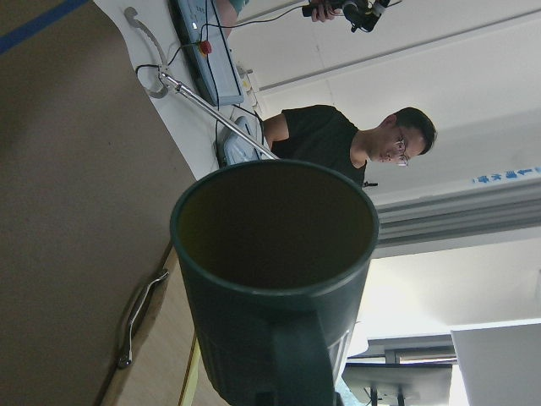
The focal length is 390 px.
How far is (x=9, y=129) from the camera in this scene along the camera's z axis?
1.002ft

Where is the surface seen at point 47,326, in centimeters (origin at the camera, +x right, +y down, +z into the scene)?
(-17.4, 9.5, 30.6)

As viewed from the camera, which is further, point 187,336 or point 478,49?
point 478,49

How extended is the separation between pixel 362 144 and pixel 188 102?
968 mm

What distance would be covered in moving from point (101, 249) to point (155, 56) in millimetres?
492

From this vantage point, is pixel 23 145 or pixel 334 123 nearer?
pixel 23 145

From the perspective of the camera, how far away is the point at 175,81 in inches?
29.56

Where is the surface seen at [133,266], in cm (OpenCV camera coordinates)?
(-14.7, 6.5, 41.9)

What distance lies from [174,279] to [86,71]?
243 mm

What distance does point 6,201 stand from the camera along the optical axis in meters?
0.292

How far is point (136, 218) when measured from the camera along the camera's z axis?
0.437 metres

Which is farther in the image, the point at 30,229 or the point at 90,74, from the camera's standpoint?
the point at 90,74

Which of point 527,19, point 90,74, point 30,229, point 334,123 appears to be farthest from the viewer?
point 527,19

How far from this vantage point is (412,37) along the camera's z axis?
7.512 feet

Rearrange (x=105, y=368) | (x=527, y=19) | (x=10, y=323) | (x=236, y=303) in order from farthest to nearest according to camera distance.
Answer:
(x=527, y=19) → (x=105, y=368) → (x=10, y=323) → (x=236, y=303)

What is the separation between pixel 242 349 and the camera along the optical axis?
13.2cm

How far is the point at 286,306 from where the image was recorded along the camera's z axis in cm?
11.5

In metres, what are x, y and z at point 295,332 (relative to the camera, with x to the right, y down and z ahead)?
(0.007, 0.036, 0.112)

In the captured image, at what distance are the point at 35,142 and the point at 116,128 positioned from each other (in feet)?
0.368

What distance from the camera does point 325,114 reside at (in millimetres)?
1631

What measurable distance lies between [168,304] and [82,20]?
31.5 centimetres

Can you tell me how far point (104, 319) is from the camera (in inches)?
14.39

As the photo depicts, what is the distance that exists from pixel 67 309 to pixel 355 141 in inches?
57.90
